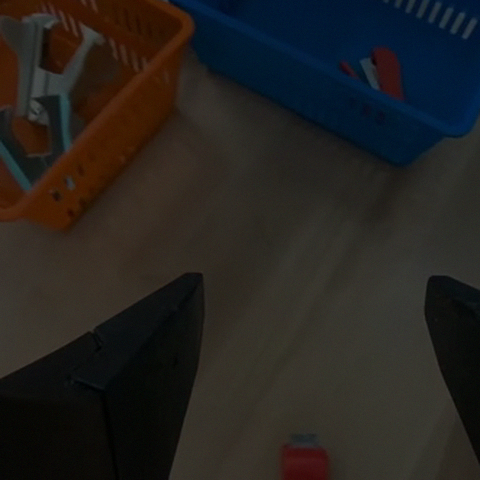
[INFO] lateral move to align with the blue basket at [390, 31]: 5.6 cm right
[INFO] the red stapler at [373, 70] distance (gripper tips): 17.4 cm
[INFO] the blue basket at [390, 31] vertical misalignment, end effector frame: 6.8 cm up
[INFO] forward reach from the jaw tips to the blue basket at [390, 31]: 20.0 cm
